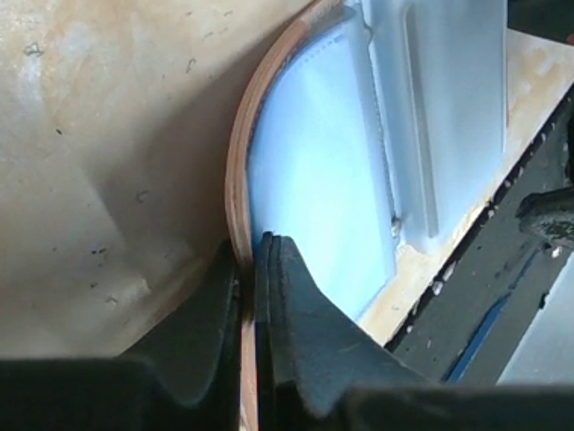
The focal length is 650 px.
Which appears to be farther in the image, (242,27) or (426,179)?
(426,179)

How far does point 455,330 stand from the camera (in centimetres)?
29.9

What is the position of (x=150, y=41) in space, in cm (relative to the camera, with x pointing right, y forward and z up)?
(-2.6, 12.3, 3.3)

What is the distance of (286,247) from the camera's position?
0.143 meters

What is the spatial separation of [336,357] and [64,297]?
6.4 centimetres

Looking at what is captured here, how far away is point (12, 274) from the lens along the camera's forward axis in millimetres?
116

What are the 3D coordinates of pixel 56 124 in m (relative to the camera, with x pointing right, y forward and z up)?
(-0.041, 0.113, 0.016)

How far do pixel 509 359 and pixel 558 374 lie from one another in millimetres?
139

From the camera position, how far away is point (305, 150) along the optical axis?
15.7cm

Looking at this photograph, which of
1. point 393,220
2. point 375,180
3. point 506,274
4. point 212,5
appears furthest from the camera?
point 506,274

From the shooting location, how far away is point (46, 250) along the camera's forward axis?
12.0cm

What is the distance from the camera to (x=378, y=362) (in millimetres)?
88

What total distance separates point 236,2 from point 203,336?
75mm

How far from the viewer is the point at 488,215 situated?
0.292 metres

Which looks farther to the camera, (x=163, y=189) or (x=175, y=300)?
(x=163, y=189)

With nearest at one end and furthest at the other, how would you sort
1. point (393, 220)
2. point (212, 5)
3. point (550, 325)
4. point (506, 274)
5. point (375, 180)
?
point (212, 5)
point (375, 180)
point (393, 220)
point (506, 274)
point (550, 325)

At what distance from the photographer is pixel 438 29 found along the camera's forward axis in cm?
17.9

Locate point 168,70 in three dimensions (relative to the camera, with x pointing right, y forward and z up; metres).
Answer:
(-0.024, 0.128, 0.029)

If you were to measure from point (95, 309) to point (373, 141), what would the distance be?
0.286 feet

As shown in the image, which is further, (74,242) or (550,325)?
(550,325)

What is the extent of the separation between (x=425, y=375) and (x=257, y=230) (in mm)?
71

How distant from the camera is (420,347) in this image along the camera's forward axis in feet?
0.904

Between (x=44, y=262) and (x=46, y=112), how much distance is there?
0.029 metres
